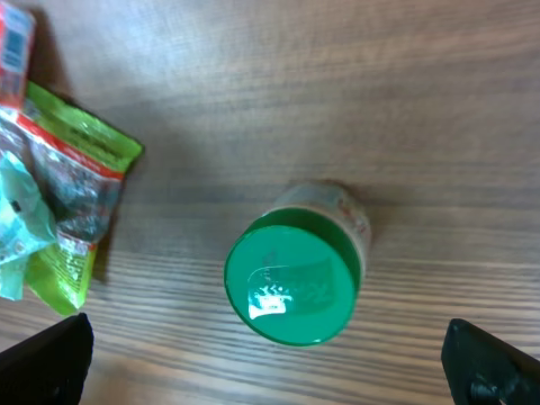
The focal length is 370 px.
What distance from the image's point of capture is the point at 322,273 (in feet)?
0.533

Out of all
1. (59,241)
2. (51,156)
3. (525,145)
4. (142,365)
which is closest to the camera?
(525,145)

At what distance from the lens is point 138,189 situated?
0.955ft

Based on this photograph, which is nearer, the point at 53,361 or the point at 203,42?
the point at 53,361

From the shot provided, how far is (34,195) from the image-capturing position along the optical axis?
27.8cm

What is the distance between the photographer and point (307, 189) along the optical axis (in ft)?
0.740

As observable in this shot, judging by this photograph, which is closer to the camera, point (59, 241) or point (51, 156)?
point (51, 156)

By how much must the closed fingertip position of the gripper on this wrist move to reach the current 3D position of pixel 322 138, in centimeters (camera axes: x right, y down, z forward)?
(3.4, -7.5, 13.5)

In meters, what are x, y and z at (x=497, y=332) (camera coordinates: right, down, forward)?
(0.144, 0.082, 0.229)

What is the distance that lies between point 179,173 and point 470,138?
0.194 m

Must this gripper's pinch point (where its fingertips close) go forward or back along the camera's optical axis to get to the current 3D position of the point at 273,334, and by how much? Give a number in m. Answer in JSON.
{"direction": "forward", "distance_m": 0.083}

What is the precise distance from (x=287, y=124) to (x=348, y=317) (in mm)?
126

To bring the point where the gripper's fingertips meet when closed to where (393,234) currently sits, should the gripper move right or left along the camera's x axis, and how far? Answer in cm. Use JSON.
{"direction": "right", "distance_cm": 7.9}

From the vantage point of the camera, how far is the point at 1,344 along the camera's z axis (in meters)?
0.431

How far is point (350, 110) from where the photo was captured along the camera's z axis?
0.219 m

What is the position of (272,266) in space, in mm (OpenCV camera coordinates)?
(1, 29, 169)

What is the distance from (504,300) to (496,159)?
0.089m

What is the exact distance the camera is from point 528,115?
190mm

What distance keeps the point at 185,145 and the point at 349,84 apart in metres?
0.123

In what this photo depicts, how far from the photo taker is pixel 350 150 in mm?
226

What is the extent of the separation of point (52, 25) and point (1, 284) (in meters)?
0.215

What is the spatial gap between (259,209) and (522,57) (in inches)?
6.87

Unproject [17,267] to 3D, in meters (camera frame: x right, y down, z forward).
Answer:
(-0.215, 0.055, 0.306)

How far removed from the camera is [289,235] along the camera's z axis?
163 mm

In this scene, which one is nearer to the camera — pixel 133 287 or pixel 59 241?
pixel 59 241

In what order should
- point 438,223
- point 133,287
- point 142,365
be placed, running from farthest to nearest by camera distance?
1. point 142,365
2. point 133,287
3. point 438,223

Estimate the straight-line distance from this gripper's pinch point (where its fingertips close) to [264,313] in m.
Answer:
0.083
